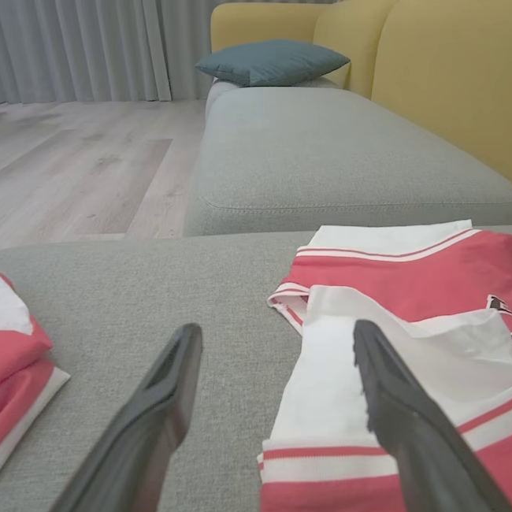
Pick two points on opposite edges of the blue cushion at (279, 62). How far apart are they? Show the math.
Actual span ≈ 65.1 cm
Edge pixels: (196, 64), (349, 61)
Span in the image = √((349 − 196)² + (64 − 61)²) = 153 px
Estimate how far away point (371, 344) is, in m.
0.09
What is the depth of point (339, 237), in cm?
35.4
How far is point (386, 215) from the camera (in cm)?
57.3
